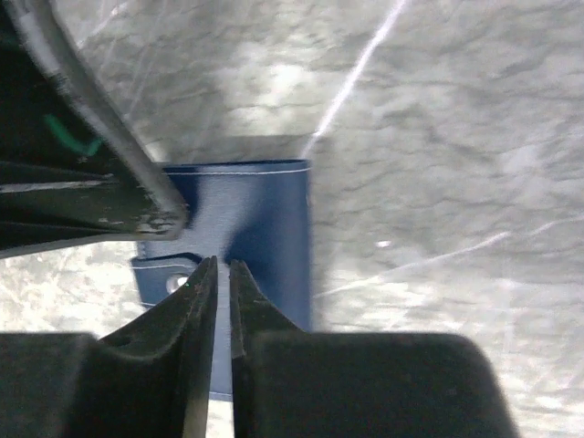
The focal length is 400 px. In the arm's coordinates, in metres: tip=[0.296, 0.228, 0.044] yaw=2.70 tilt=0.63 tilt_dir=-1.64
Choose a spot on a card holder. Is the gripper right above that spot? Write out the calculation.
Card holder: at (245, 198)
Where the gripper would land: (245, 237)
Offset right in the picture ≈ 0.005 m
Offset up in the picture ≈ 0.024 m
Picture right, in the arm's axes = (cos(yaw), sin(yaw)) = (cos(2.70), sin(2.70)) = (-0.904, 0.427)
Picture up, in the arm's axes = (-sin(yaw), cos(yaw)) = (-0.427, -0.904)
Move = offset right × picture right + offset up × picture up = 0.005 × (-0.904, 0.427) + 0.024 × (-0.427, -0.904) = (-0.015, -0.020) m
Target = tip + move = (0.296, 0.228) + (-0.015, -0.020) = (0.281, 0.208) m
Distance to move = √((-0.015)² + (-0.020)²) = 0.025 m
Lined up (within 0.02 m)? 0.025 ≥ 0.02, so no
